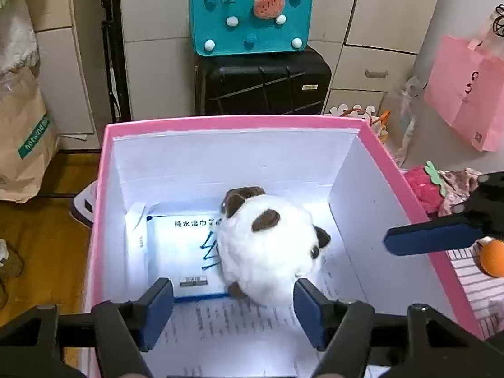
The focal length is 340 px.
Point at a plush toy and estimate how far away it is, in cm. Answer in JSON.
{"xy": [269, 240], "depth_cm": 20.9}
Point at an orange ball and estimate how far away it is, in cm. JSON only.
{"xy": [494, 256], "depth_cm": 28.8}
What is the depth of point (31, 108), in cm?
85.8
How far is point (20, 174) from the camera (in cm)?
84.9
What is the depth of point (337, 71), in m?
1.079
